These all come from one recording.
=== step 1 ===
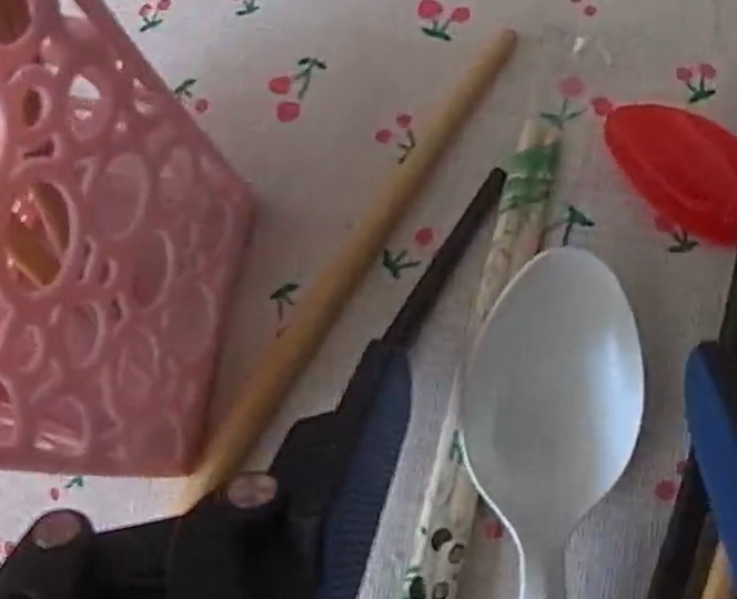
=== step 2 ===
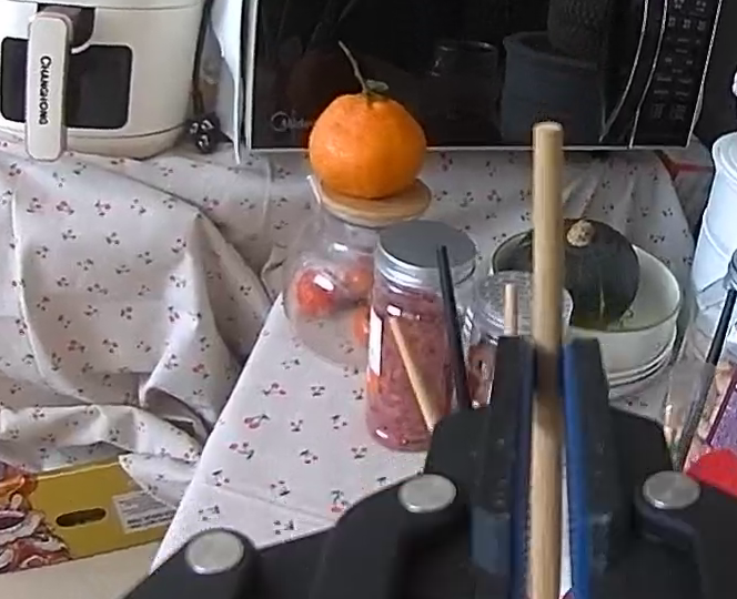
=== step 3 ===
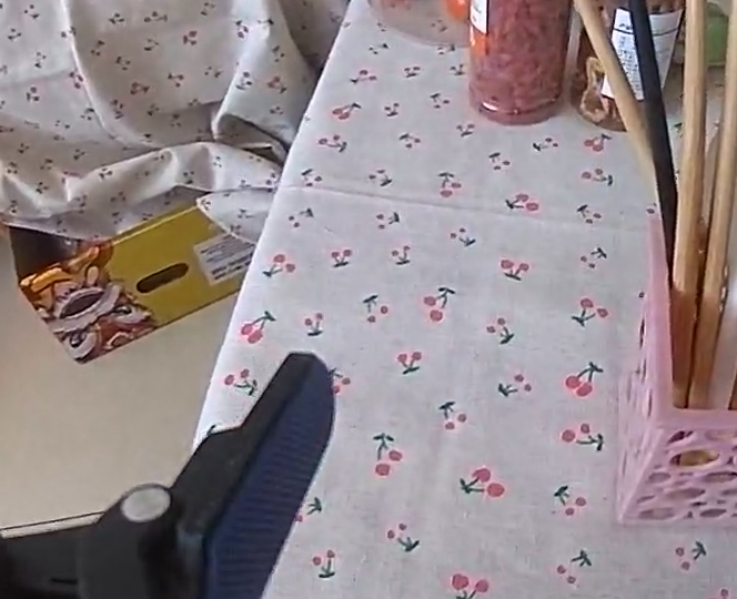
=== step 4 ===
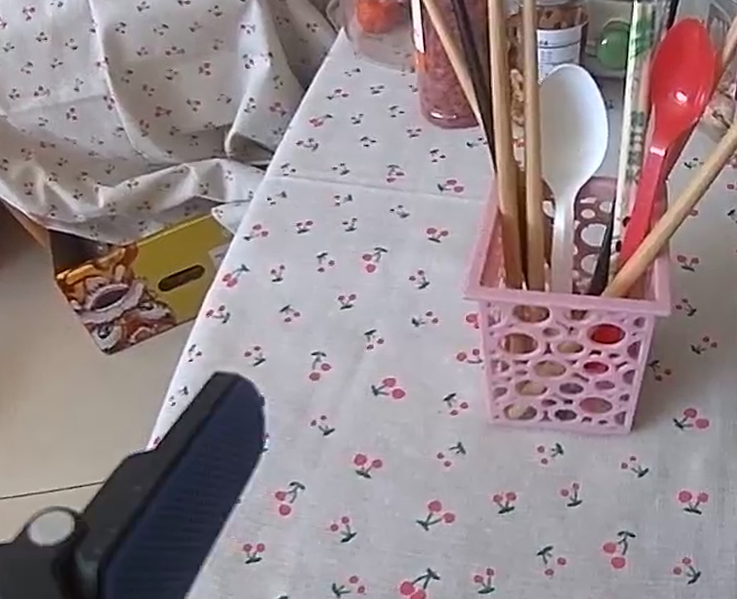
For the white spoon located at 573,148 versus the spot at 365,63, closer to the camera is the white spoon located at 573,148.
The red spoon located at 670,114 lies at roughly 23.9 centimetres from the camera.
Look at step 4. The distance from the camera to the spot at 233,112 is 68.7 centimetres.
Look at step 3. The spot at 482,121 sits 38.6 centimetres from the camera.
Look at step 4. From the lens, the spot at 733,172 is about 40.3 centimetres away.
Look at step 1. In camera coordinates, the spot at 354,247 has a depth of 14.7 centimetres.
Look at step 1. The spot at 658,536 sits 12.4 centimetres from the camera.
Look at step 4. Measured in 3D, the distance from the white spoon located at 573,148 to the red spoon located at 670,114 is 4.6 centimetres.
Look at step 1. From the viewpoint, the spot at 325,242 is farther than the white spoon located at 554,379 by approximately 3.0 centimetres.
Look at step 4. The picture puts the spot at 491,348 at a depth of 27.8 centimetres.
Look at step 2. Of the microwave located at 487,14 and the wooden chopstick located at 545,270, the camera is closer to the wooden chopstick.
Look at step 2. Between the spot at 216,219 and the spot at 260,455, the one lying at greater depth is the spot at 216,219.
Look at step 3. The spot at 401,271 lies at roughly 32.8 centimetres from the camera.
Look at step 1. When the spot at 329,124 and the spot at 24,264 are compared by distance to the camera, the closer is the spot at 24,264.
